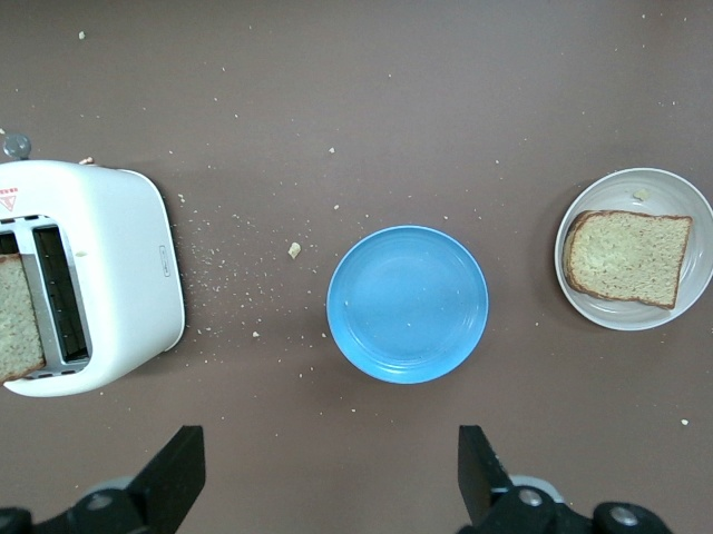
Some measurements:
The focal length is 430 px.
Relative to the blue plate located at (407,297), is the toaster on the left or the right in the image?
left
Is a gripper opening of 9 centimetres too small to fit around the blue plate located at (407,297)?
yes
